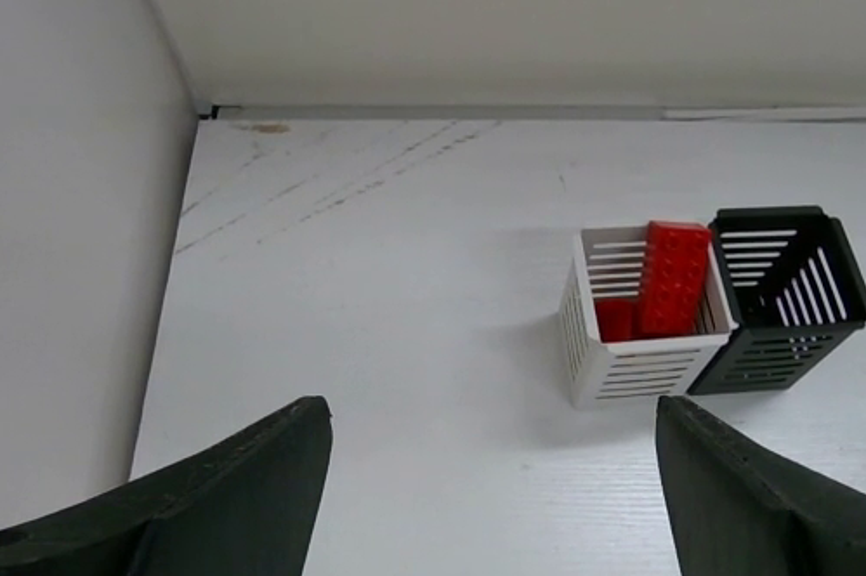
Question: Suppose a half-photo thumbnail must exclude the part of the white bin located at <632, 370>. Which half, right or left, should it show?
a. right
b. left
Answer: b

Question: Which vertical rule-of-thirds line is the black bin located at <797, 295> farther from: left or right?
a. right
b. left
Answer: b

